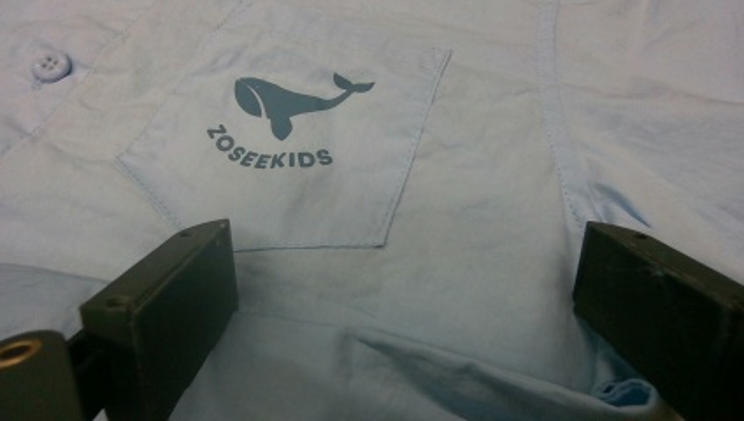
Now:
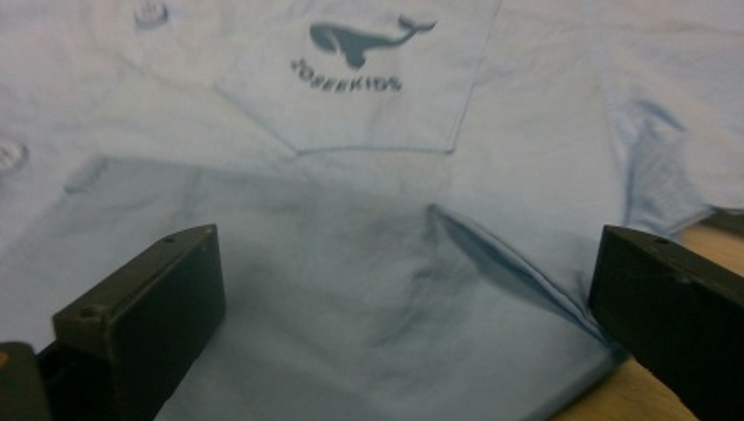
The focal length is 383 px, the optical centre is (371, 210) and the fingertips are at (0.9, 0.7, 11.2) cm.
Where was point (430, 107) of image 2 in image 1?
[362, 188]
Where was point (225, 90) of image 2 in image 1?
[129, 164]
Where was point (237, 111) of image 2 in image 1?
[140, 193]
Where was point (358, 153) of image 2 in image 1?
[273, 253]
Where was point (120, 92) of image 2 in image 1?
[4, 166]
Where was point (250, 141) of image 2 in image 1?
[150, 233]
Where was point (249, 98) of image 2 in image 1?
[155, 177]
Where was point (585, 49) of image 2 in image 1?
[540, 117]
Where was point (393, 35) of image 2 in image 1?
[327, 96]
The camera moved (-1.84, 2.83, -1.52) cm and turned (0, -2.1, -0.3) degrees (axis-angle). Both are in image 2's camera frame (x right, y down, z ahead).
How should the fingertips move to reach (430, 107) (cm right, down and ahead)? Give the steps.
Same point in image 1: (362, 188)
Lens distortion: small
Corrected for the turn = (362, 188) rotated by (0, 2.1, 0.3) degrees = (376, 188)
Parallax in y = 188 - 107 = 81 px
Pixels from centre = 188 - 210 = -22 px
Depth = (focal length * move down - pixels from centre * move ahead) / parallax = (383 * 2.83 - (-22) * (-1.52)) / 81 = (1083.89 - 33.44) / 81 = 1050.45 / 81 = 13.0 cm
Right of the camera = (x - centre x) * depth / focal length = (430 - 371) * 13.0 / 383 = 2.0 cm
Down from the camera = (y - centre y) * depth / focal length = (107 - 210) * 13.0 / 383 = -3.5 cm
From the fingertips = (right, down, depth) - fingertips = (2.0, -3.5, 13.0) - (0.9, 0.7, 11.2) = (1.1, -4.2, 1.8) cm
Between the fingers? no
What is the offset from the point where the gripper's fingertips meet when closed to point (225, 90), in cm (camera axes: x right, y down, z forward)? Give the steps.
Same point in image 1: (129, 164)
Lens distortion: small
Corrected for the turn = (129, 164) rotated by (0, 2.1, 0.3) degrees = (148, 164)
Parallax in x = 148 - 225 = -77 px
Pixels from centre = 148 - 371 = -223 px
Depth = (focal length * move right - pixels from centre * move ahead) / parallax = (383 * (-1.84) - (-223) * (-1.52)) / (-77) = (-704.72 - 338.96) / (-77) = -1043.68 / (-77) = 13.6 cm
Right of the camera = (x - centre x) * depth / focal length = (225 - 371) * 13.6 / 383 = -5.2 cm
Down from the camera = (y - centre y) * depth / focal length = (90 - 210) * 13.6 / 383 = -4.3 cm
From the fingertips = (right, down, depth) - fingertips = (-5.2, -4.3, 13.6) - (0.9, 0.7, 11.2) = (-6.1, -5.0, 2.4) cm
Between the fingers? no
